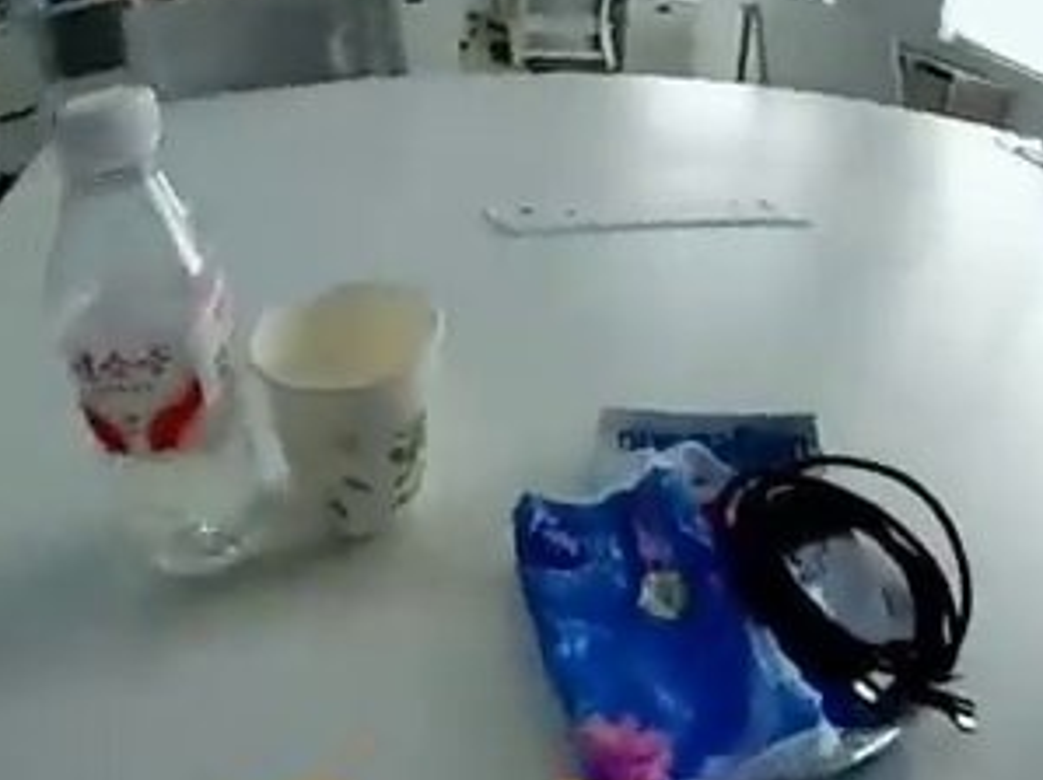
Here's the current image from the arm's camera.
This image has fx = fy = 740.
Grasp planning: width of the paper cup near (x=344, y=403)?
The true width of the paper cup near (x=344, y=403) is 2 in.
Calculate the distance from the paper cup near (x=344, y=403) to the white power strip near (x=645, y=211).
The estimated distance from the white power strip near (x=645, y=211) to the paper cup near (x=344, y=403) is 16 in.
camera to the white power strip near (x=645, y=211) distance pls
The camera is separated from the white power strip near (x=645, y=211) by 22 in.
Compute the real length of the paper cup near (x=344, y=403).
The span of the paper cup near (x=344, y=403) along its longest direction is 4 in.
What depth would a depth sensor at the camera report for the white round table near (x=12, y=687)?
The distance from the camera to the white round table near (x=12, y=687) is 9 in.
